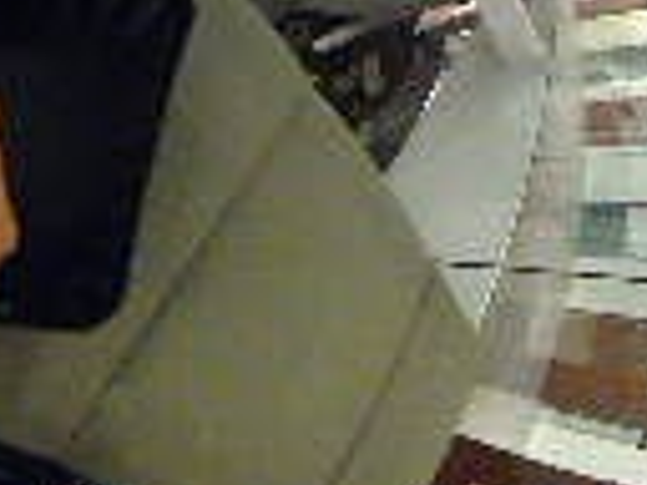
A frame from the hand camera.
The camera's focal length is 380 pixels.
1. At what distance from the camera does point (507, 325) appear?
That's 2.49 m.
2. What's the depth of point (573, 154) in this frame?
Roughly 3.16 m from the viewpoint.
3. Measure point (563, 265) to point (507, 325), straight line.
It comes to 0.62 m.
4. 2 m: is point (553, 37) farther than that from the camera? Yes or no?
Yes
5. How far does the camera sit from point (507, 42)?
Roughly 4.42 m from the viewpoint.
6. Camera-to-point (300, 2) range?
4.76 m from the camera.
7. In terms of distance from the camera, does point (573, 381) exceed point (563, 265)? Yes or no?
No
